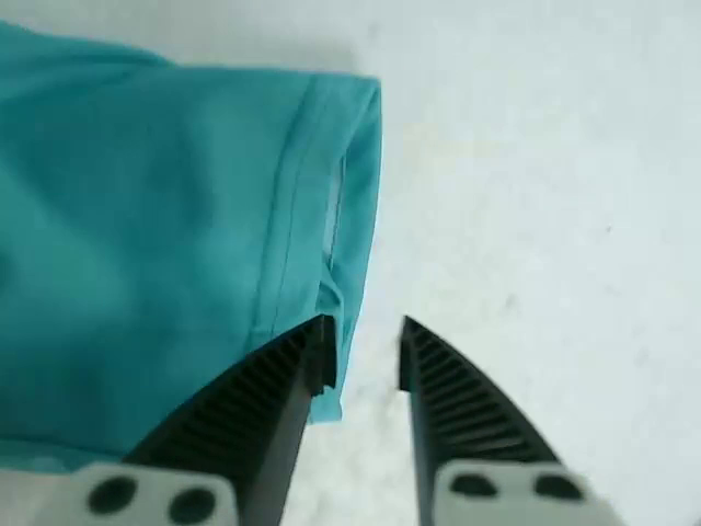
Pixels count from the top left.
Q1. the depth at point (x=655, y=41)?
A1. about 7.5 in

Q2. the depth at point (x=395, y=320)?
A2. about 7.7 in

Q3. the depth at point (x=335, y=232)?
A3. about 7.0 in

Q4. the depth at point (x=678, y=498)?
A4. about 8.5 in

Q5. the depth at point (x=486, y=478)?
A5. about 3.0 in

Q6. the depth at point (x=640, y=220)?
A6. about 7.8 in

